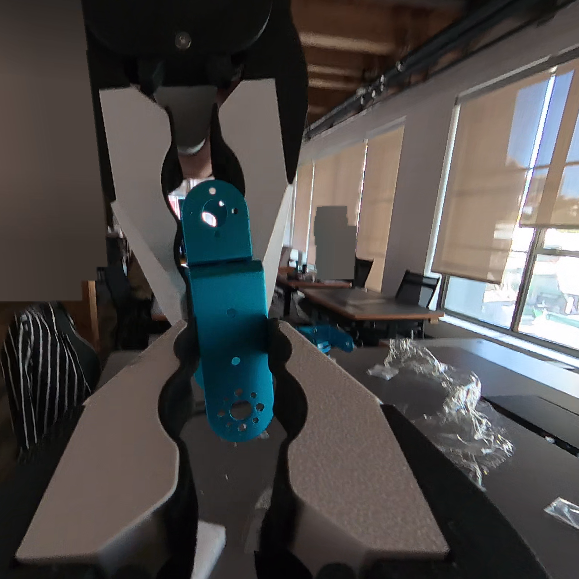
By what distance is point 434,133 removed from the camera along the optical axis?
5.567 meters

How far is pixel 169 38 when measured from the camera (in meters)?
0.162

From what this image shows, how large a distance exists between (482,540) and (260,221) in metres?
0.130

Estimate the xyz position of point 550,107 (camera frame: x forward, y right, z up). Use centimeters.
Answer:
(433.8, 230.5, 155.8)

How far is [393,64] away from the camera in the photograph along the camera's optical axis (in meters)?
4.921

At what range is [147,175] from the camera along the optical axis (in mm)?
157

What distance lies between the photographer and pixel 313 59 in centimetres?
525.0

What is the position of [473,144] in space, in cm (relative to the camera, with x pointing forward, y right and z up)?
(509.0, 195.8, 149.6)

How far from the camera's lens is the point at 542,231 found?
434.6 cm

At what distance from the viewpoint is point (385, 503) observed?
0.223 feet

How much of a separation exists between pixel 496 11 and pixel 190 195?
14.970ft

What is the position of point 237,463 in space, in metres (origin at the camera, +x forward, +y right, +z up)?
(0.400, -0.059, -0.190)

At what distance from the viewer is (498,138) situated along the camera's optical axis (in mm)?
4779

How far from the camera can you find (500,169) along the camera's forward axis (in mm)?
4737
